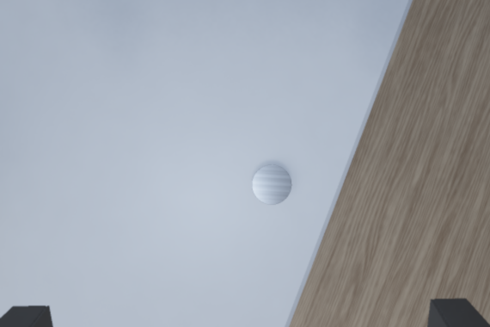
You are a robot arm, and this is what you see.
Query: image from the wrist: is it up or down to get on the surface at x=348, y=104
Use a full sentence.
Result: To point straight at the surface at x=348, y=104, the robot's hand shifts in its camera picture up.
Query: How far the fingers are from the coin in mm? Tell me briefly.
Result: Straight-line range from the fingertips to the coin: 93 mm.
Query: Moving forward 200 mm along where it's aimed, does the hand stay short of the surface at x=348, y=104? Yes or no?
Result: no
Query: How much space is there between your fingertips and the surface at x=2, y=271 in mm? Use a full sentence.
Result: Right now, the surface at x=2, y=271 is 149 mm from the gripper tips.
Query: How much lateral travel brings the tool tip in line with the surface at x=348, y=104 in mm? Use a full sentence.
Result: To line the gripper up with the surface at x=348, y=104, it needs to move 45 mm right.
